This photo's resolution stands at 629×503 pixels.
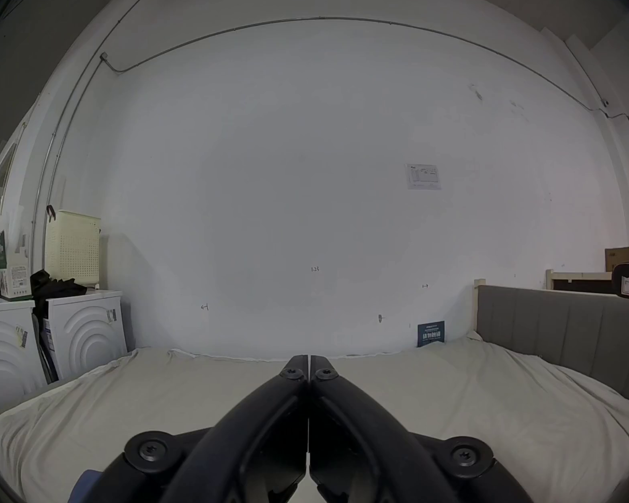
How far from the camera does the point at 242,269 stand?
1.214 m

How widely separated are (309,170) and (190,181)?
29.31 inches

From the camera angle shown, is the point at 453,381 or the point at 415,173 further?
the point at 415,173

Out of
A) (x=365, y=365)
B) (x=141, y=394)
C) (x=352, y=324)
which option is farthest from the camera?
(x=352, y=324)

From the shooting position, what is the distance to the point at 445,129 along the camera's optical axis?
1.255 m

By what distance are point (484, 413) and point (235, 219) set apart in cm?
140.2

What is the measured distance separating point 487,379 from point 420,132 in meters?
1.403

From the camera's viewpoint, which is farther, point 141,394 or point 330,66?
point 330,66

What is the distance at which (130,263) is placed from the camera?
48.77 inches

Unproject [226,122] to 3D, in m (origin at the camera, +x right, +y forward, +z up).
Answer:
(-0.571, 1.282, 0.851)

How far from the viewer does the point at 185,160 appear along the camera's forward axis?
4.173ft

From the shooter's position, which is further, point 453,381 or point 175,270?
point 175,270

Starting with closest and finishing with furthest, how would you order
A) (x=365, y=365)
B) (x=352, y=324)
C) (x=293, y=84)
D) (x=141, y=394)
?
1. (x=141, y=394)
2. (x=365, y=365)
3. (x=352, y=324)
4. (x=293, y=84)

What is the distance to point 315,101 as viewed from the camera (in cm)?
127.8

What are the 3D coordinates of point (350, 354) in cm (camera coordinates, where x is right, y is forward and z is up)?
(19.5, 115.2, -56.1)

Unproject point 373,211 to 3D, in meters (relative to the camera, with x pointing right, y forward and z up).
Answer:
(0.328, 1.225, 0.219)

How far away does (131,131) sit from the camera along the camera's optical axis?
1317mm

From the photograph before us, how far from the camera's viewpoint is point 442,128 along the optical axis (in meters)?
1.256

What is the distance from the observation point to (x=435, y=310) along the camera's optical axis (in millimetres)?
1175

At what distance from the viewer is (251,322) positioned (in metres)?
1.189

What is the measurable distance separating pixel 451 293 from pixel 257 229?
1.178 m

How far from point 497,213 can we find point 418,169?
64.8cm

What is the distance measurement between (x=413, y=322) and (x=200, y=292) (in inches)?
48.38
